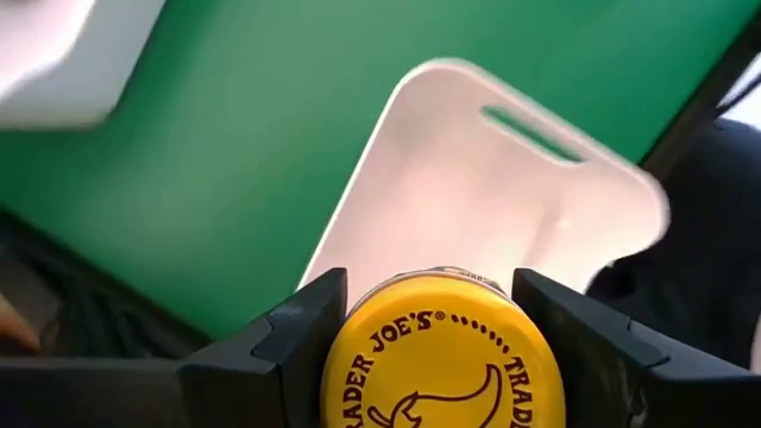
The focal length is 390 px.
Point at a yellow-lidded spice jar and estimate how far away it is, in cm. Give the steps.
Location: (439, 356)
Edges: (332, 347), (548, 347)
Size in the image = 548 − 332 = 216 px
Real size ≈ 4.1 cm
Distance = focal length × real size ÷ size in the image = 390 × 4.1 ÷ 216 = 7.4 cm
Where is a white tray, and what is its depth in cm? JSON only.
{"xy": [477, 189], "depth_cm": 23.9}
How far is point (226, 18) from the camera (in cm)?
20.3
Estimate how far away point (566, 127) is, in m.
0.24
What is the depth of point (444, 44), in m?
0.22
